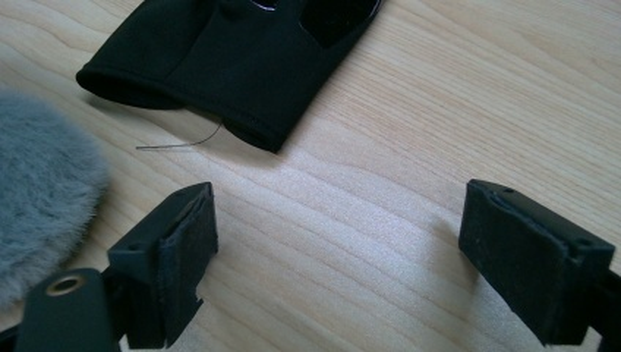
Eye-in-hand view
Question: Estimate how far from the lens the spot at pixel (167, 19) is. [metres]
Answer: 0.133 m

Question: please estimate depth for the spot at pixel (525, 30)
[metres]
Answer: 0.156 m

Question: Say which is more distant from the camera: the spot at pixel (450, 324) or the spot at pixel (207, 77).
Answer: The spot at pixel (207, 77)

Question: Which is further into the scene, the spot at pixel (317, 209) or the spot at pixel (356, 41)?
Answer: The spot at pixel (356, 41)

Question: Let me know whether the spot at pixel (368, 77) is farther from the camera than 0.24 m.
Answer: No

